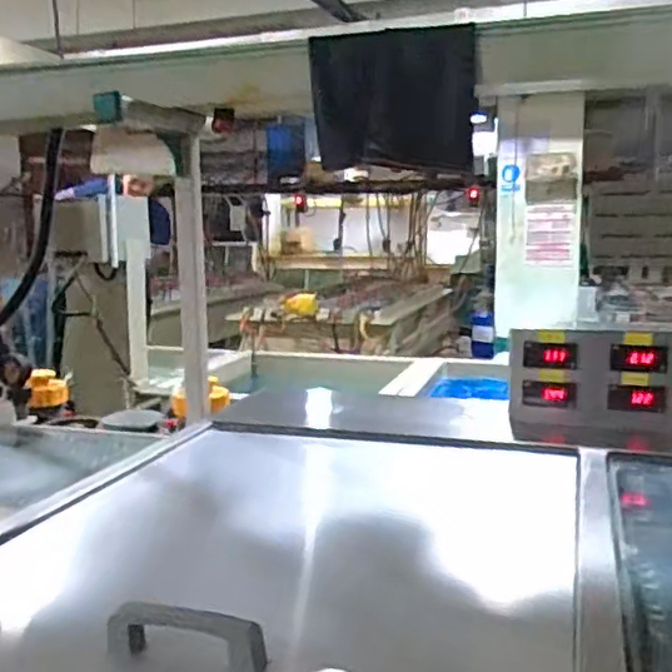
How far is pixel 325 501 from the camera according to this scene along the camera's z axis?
128.3cm

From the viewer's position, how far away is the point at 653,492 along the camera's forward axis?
1.014m

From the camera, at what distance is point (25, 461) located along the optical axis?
5.308 feet

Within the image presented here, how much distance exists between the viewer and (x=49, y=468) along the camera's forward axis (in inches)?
62.38

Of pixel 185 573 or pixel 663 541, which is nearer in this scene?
pixel 663 541

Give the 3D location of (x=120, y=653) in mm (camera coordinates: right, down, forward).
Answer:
(-195, 288, 651)

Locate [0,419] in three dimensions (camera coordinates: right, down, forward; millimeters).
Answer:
(-802, 201, 1727)

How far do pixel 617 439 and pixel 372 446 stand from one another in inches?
17.61

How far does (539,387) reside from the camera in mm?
1351

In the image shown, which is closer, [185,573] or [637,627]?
[637,627]

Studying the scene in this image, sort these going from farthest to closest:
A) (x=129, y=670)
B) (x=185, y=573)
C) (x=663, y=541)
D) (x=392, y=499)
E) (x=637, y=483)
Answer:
(x=392, y=499)
(x=185, y=573)
(x=637, y=483)
(x=663, y=541)
(x=129, y=670)

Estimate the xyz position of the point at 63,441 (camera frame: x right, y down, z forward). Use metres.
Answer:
(-0.573, 0.221, 1.517)

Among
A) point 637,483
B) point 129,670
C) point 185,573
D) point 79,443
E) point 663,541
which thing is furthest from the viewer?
point 79,443

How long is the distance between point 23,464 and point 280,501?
2.292ft

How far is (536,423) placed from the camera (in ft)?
4.458

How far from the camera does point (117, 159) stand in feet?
5.266

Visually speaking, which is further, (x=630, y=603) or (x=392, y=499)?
(x=392, y=499)

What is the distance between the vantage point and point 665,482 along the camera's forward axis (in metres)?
1.046

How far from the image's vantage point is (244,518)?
1199mm

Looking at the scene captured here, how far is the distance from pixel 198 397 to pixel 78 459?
280 mm

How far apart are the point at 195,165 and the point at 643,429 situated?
0.993m

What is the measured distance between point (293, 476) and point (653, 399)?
2.161ft

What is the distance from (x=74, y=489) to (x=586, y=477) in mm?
782
